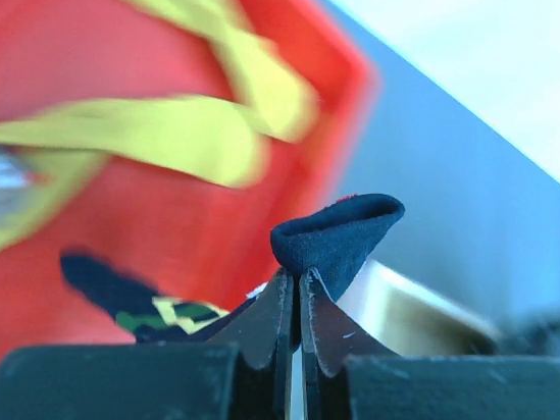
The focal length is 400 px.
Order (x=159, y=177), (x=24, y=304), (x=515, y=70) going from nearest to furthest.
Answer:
(x=24, y=304)
(x=159, y=177)
(x=515, y=70)

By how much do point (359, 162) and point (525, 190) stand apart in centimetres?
44.9

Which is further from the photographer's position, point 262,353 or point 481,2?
point 481,2

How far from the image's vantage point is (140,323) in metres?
0.301

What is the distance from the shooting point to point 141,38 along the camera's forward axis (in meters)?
0.356

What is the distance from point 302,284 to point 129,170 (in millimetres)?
255

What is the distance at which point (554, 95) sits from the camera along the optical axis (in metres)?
0.625

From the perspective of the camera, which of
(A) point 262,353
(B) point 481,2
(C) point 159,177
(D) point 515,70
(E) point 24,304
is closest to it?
(A) point 262,353

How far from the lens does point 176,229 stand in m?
0.347

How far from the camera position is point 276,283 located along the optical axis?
0.400ft

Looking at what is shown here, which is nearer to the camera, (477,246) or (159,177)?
(159,177)

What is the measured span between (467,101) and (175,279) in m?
0.582

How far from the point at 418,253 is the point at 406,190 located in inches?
3.43

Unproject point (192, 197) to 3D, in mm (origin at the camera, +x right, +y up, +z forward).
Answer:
(-78, 11, 360)

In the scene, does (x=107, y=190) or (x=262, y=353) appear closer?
(x=262, y=353)

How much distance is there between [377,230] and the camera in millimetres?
150

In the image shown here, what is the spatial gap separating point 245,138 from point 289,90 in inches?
2.88

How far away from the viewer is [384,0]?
508mm

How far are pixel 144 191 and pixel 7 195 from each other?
9.5 centimetres

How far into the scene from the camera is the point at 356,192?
0.475 m

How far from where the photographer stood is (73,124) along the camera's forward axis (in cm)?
30.6

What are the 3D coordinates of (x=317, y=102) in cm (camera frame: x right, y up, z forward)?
(3.9, 11.1, 41.5)

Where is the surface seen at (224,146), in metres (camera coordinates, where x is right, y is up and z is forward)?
(-0.051, 0.059, 0.376)
